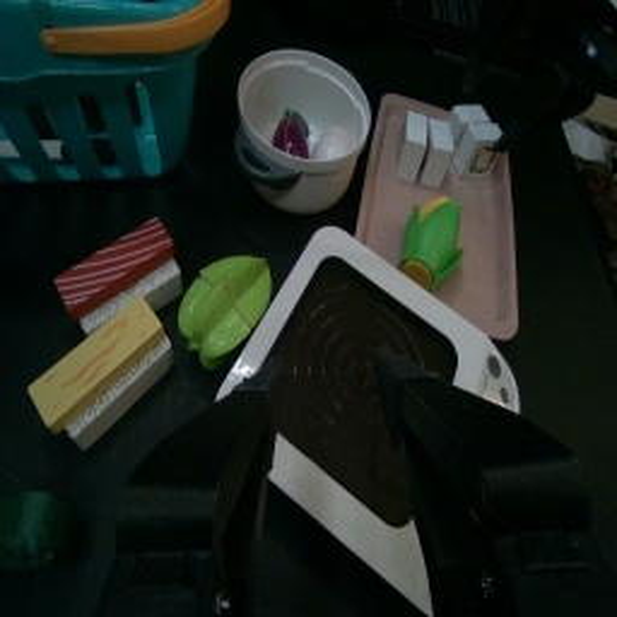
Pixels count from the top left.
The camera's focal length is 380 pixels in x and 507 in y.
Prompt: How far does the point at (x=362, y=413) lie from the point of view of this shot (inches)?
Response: Maybe 9.6 in.

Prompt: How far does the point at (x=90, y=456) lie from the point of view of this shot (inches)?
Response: Maybe 9.5 in.

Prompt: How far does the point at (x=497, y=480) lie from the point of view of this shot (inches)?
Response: Maybe 2.8 in.

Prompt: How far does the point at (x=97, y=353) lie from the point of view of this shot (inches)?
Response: Maybe 9.2 in.

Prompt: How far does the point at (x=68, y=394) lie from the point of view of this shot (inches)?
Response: Maybe 8.7 in.

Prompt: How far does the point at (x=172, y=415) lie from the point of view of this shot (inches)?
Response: Maybe 10.2 in.

